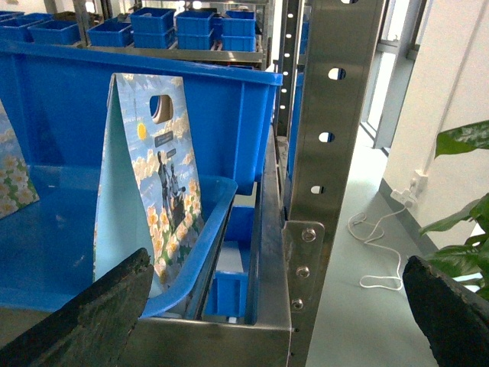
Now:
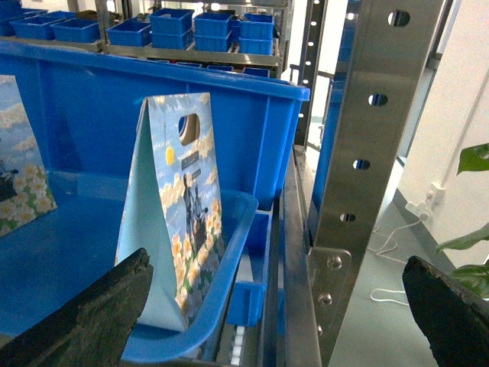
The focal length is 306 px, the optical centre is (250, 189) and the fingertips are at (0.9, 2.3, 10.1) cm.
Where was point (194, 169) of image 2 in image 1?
[169, 148]
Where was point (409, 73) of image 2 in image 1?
[363, 48]
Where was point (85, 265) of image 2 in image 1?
[69, 249]
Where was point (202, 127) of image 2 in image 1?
[175, 109]
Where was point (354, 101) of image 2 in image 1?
[314, 76]
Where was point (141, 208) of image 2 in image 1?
[117, 182]
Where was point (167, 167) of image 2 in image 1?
[140, 142]
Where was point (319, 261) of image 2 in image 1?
[294, 234]
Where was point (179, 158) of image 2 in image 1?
[152, 135]
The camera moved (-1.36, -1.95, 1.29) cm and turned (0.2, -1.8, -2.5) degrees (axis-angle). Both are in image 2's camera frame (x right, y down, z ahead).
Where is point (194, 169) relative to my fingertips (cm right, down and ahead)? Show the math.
Match in image 1: (169, 148)
Lens distortion: small
Corrected for the turn = (169, 148) rotated by (-0.2, 1.8, 2.5) degrees = (181, 146)
Parallax in y = 146 − 169 = -23 px
Pixels from centre = 146 − 189 = -43 px
Depth = (focal length × move down − pixels from centre × move ahead) / parallax = (306 × (-1.95) − (-43) × 1.29) / (-23) = (-596.7 − (-55.47)) / (-23) = -541.23 / (-23) = 23.5 cm
Right of the camera = (x − centre x) × depth / focal length = (194 − 250) × 23.5 / 306 = -4.3 cm
Down from the camera = (y − centre y) × depth / focal length = (169 − 189) × 23.5 / 306 = -1.5 cm
Offset = (right, down, depth) − fingertips = (-4.3, -1.5, 23.5) − (0.9, 2.3, 10.1) = (-5.2, -3.8, 13.4) cm
Between the fingers? no
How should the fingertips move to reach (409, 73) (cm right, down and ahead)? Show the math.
Match in image 1: (363, 48)
Lens distortion: small
Corrected for the turn = (363, 48) rotated by (-0.2, 1.8, 2.5) degrees = (380, 53)
Parallax in x = 380 − 409 = -29 px
Pixels from centre = 380 − 250 = 130 px
Depth = (focal length × move right − pixels from centre × move ahead) / parallax = (306 × (-1.36) − 130 × 1.29) / (-29) = (-416.16 − 167.7) / (-29) = -583.86 / (-29) = 20.1 cm
Right of the camera = (x − centre x) × depth / focal length = (409 − 250) × 20.1 / 306 = 10.4 cm
Down from the camera = (y − centre y) × depth / focal length = (73 − 189) × 20.1 / 306 = -7.6 cm
Offset = (right, down, depth) − fingertips = (10.4, -7.6, 20.1) − (0.9, 2.3, 10.1) = (9.5, -9.9, 10.0) cm
Between the fingers? no
